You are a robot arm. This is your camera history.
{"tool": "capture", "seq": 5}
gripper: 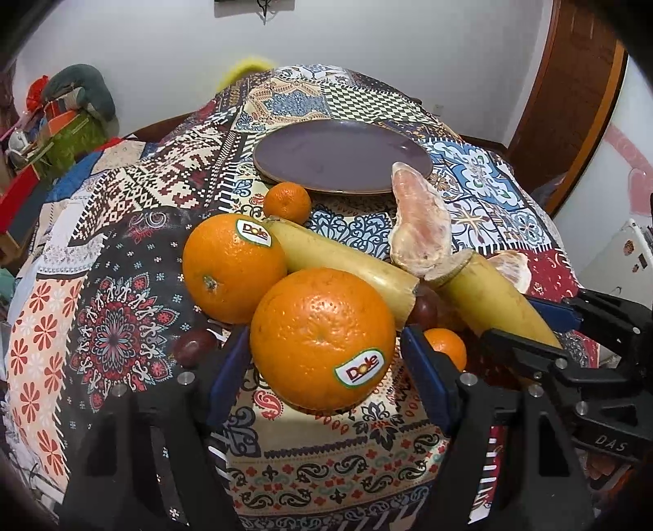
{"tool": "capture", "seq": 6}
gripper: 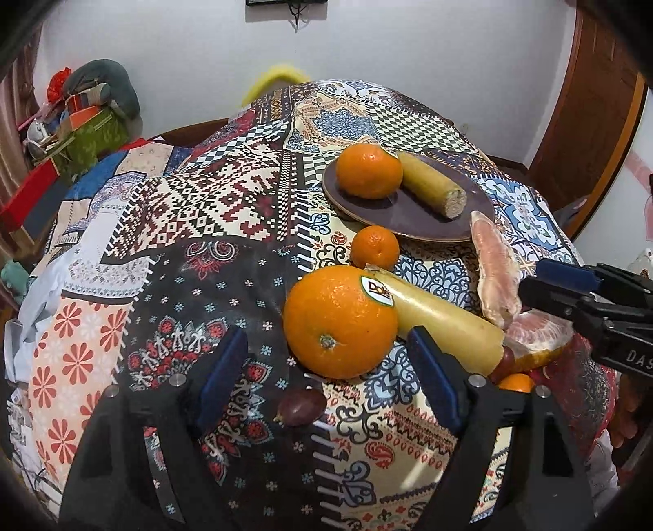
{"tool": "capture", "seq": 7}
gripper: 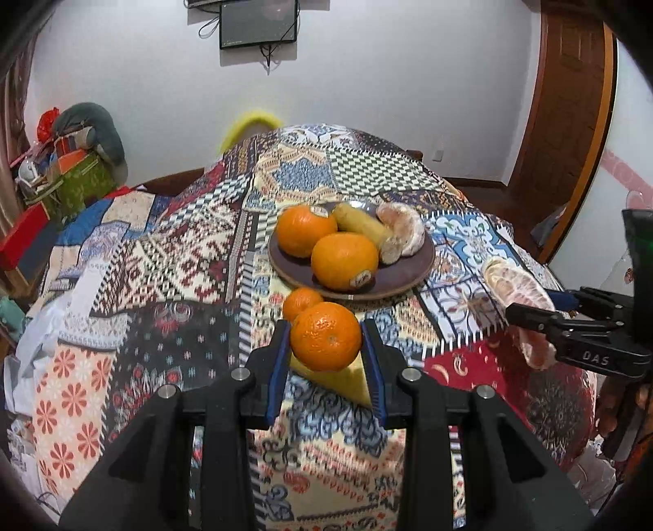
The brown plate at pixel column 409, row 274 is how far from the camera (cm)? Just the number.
25.6
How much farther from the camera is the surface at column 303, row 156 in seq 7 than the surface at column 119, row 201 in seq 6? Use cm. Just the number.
28.9
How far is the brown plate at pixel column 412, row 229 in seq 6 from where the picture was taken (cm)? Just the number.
21.1
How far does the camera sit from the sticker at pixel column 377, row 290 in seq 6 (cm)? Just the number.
11.8
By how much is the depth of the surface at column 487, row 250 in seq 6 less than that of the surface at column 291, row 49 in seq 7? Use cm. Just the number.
78.8
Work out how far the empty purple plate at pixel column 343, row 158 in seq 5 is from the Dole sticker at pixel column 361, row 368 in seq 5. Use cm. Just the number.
23.0
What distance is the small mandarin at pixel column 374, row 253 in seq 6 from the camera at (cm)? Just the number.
17.6
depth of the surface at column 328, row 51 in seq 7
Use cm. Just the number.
100.4
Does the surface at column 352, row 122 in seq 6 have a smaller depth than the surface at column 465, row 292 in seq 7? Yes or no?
No
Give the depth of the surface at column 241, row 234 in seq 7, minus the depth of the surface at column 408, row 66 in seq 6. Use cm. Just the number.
-75.3
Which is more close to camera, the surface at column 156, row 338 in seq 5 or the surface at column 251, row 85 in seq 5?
surface at column 156, row 338 in seq 5
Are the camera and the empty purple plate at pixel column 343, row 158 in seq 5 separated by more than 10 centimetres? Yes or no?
Yes
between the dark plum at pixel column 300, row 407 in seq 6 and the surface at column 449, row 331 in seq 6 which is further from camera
surface at column 449, row 331 in seq 6
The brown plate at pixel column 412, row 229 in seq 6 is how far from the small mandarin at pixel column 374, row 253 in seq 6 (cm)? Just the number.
5.9
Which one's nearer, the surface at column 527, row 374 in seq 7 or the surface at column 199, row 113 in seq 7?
surface at column 527, row 374 in seq 7
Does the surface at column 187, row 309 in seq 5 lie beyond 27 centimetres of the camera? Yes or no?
No
